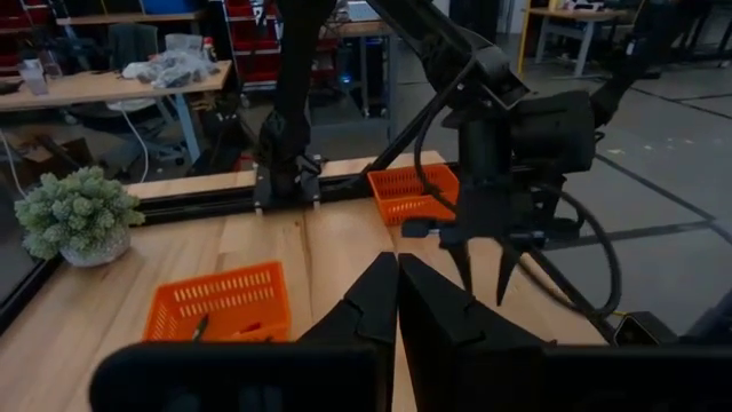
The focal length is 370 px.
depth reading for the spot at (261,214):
69.6 centimeters.
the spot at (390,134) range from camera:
284.1 centimeters.
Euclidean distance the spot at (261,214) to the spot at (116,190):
23.2 centimeters.
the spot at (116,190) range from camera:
55.5 centimeters.
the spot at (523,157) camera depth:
37.0 centimeters.
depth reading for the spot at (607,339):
43.2 centimeters.
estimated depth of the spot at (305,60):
53.3 centimeters.
